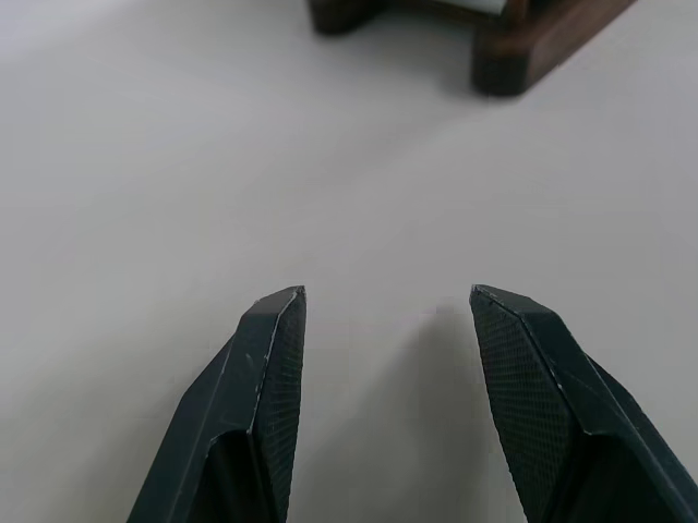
0.1 metres: is the rack seen at (522, 44) farther than that from the camera? Return a boolean.
true
0.046 metres: is pixel (283, 488) farther than that from the camera? Return a boolean.
true
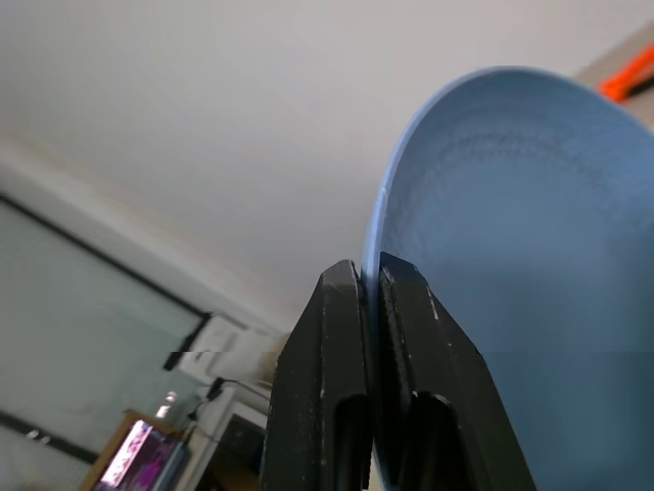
0.2 metres: is the blue plate seen at (510, 257) farther than that from the camera? Return a boolean.
false
0.03 metres: is pixel (366, 459) farther than that from the camera? Return a boolean.
true
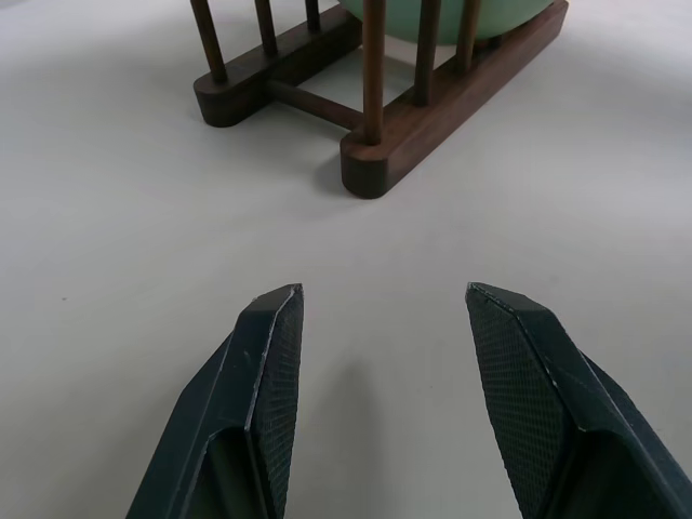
0.1 metres: is the rack seen at (434, 103) farther than that from the camera? Return a boolean.
true
0.2 metres: is pixel (310, 117) farther than that from the camera? Return a boolean.
true
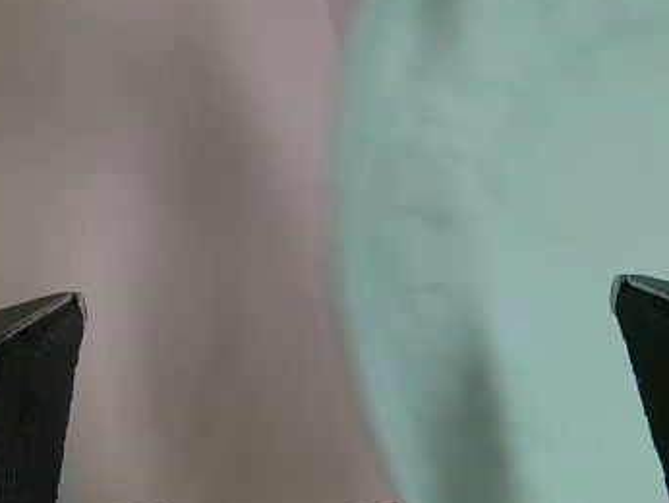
0.2 metres: is pixel (16, 374) farther than that from the camera? Return a boolean.
false
0.074 metres: is pixel (602, 178) farther than that from the camera? Return a boolean.
true
